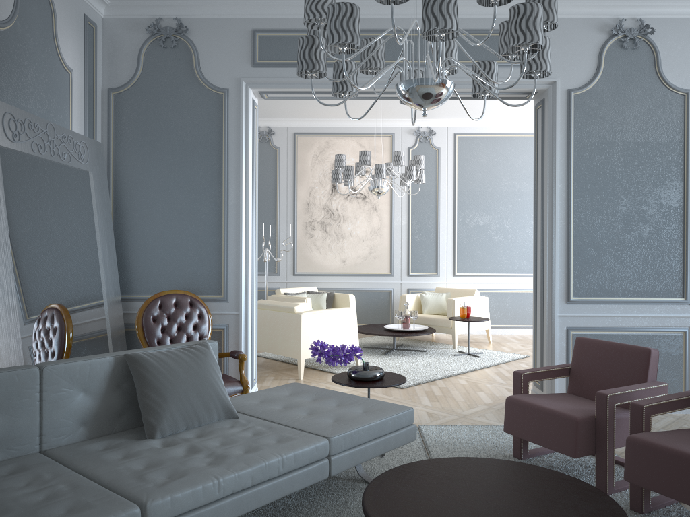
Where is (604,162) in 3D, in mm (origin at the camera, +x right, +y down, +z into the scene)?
(1743, -576, 4019)

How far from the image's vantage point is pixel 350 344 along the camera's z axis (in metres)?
5.43

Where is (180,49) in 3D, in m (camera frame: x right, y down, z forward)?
(-1.12, -1.35, 4.05)

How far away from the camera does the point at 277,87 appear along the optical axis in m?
4.05

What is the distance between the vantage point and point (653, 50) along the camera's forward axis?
401cm

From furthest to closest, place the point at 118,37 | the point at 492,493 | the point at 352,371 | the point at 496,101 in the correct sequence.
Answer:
the point at 496,101
the point at 118,37
the point at 352,371
the point at 492,493

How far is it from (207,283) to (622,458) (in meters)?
2.69

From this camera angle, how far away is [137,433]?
2365 mm

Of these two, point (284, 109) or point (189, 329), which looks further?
point (284, 109)

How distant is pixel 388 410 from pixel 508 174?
5542 mm

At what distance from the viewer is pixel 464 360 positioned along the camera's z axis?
229 inches

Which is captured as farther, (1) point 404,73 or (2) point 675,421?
(2) point 675,421

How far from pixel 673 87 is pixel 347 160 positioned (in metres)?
4.27

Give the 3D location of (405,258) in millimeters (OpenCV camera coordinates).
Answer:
(774, 130, 7671)

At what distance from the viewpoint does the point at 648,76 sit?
13.2ft

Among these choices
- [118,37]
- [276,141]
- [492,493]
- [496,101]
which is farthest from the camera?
[276,141]

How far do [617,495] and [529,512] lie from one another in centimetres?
93

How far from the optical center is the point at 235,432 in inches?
94.1

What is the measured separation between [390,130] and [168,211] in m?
4.23

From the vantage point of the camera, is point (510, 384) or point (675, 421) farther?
point (510, 384)

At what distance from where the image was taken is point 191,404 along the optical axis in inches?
95.4

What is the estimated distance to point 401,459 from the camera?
10.2ft

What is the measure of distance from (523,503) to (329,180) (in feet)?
19.6
